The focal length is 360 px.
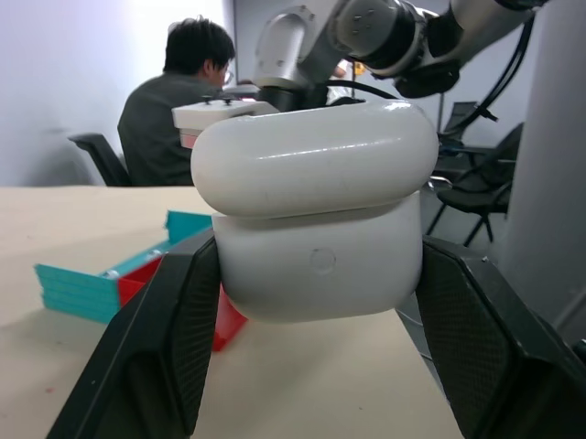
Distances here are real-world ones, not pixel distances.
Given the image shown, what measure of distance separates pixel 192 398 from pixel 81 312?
0.773 feet

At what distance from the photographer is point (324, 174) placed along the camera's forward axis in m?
0.075

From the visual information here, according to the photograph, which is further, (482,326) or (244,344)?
(244,344)

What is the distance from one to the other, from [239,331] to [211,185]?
0.604 feet

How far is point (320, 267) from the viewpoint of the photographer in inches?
3.28

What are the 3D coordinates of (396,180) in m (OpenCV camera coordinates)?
(0.023, -0.008, 0.076)

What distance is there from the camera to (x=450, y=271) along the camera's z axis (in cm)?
7.7

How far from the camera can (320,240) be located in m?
0.082

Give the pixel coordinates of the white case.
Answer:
(317, 214)

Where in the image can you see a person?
(151, 123)

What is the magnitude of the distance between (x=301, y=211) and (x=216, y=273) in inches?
1.06

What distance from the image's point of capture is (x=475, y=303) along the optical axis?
0.065 metres

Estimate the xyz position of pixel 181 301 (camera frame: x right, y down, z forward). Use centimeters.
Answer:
(-2.0, 1.5, 6.6)

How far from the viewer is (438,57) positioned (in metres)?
0.325

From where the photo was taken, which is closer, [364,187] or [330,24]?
[364,187]

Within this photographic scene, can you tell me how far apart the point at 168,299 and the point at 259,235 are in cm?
2.6

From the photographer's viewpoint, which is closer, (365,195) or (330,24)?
(365,195)

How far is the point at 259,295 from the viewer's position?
8.6 centimetres

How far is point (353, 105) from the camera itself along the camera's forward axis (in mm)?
83
